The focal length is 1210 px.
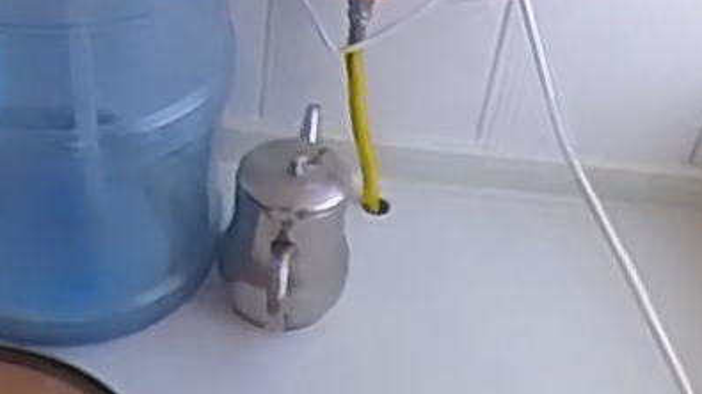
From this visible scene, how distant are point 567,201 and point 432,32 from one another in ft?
0.722

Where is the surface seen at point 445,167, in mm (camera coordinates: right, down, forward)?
(83, -26, 1076)

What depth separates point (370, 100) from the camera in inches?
40.25

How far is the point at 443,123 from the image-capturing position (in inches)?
41.18

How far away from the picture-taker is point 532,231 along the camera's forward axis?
109.8 cm

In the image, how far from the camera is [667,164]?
111.7cm

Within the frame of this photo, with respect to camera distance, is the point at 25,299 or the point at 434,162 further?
the point at 434,162

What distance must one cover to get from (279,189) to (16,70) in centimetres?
23.1

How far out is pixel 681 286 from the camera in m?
1.168

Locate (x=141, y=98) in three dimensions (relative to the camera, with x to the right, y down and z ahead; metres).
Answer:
(-0.138, -0.065, 0.791)

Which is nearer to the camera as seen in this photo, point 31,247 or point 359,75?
point 31,247

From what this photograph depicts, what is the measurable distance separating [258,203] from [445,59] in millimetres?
215

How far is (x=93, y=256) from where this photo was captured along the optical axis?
2.986 ft

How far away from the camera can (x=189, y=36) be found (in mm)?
791

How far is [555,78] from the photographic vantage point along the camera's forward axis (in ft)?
3.504

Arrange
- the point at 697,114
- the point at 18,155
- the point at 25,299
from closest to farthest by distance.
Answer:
1. the point at 18,155
2. the point at 25,299
3. the point at 697,114

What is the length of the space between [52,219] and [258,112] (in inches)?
9.32

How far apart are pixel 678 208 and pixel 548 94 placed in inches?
7.68

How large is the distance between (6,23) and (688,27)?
58.0cm

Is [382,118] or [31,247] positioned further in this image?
[382,118]

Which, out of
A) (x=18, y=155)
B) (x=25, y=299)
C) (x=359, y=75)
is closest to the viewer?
(x=18, y=155)

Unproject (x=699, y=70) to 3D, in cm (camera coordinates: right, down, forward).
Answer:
(29.9, -10.9, 106.2)

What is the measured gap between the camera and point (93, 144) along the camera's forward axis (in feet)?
2.701
